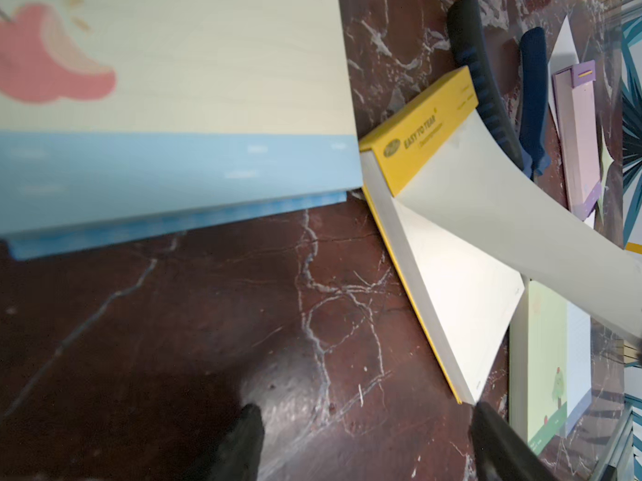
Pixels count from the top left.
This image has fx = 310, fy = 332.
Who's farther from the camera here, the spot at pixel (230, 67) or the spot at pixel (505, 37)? spot at pixel (505, 37)
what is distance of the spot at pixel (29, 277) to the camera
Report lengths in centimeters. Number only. 7.8
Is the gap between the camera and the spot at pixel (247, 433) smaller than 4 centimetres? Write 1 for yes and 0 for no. 0
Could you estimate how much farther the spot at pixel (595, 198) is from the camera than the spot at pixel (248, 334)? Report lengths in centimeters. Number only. 21.1
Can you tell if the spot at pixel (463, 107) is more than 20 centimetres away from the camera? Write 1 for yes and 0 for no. 0
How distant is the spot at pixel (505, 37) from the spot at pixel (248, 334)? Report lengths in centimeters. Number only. 26.1
